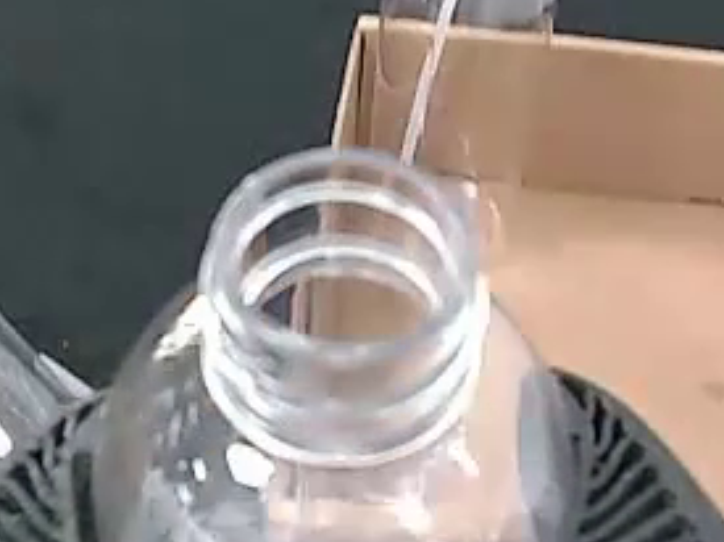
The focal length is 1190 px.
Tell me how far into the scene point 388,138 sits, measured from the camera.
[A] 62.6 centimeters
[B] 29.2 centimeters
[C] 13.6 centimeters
B

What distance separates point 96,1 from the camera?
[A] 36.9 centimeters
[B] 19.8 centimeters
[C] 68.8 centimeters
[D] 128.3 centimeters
A

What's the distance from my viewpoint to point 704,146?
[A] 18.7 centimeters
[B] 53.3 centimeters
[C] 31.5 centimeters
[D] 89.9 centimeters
C

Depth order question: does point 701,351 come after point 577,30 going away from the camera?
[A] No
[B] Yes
A

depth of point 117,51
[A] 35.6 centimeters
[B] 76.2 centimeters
A

